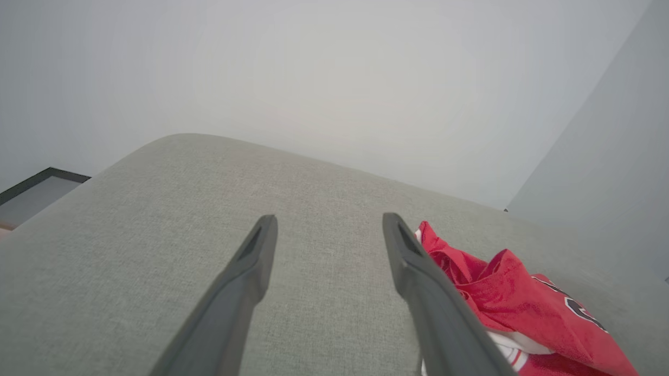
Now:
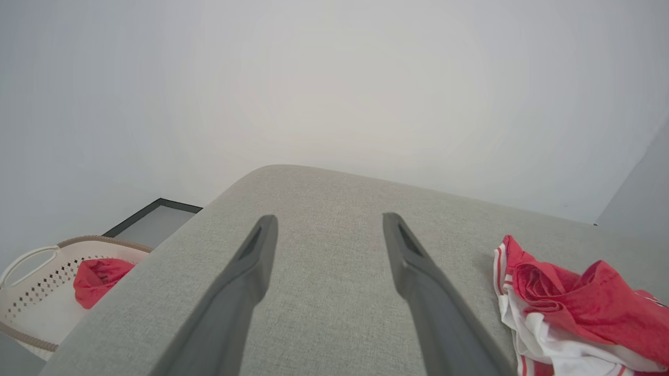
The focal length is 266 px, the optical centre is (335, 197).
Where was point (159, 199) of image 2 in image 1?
[48, 168]
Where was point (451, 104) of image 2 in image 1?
[386, 84]
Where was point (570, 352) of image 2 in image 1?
hidden
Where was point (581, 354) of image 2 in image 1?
hidden
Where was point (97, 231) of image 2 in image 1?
out of view
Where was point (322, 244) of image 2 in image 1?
[228, 229]
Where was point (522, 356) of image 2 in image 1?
hidden
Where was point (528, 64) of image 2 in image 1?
[461, 51]
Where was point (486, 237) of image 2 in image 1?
[406, 221]
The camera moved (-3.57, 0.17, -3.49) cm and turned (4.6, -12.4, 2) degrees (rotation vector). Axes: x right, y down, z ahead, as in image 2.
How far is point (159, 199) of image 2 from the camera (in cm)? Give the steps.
Same point in image 1: (48, 168)
Lens distortion: too large to triangulate
Depth: about 101.0 cm
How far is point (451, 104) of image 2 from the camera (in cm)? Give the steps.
Same point in image 1: (386, 84)
Lens distortion: small
Corrected for the turn = (386, 84) rotated by (-4.6, 12.4, -2) degrees = (443, 99)
Shift in x = 443 - 451 = -8 px, too small to triangulate
Depth: about 65.1 cm
